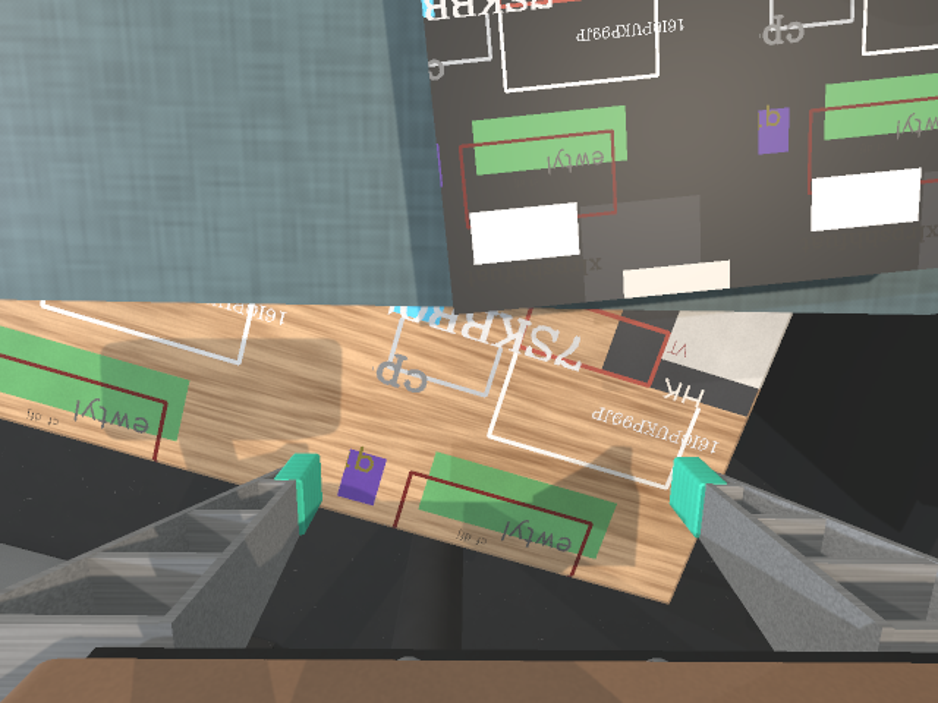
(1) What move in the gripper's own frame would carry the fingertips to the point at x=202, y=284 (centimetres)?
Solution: 9.3 to the left, 5.3 up, 3.0 forward
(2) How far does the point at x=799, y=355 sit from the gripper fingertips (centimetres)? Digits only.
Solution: 41.2
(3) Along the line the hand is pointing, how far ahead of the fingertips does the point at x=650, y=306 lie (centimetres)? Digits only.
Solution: 2.9
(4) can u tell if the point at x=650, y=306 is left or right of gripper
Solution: right
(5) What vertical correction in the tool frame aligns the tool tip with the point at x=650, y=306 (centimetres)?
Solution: 4.6 up
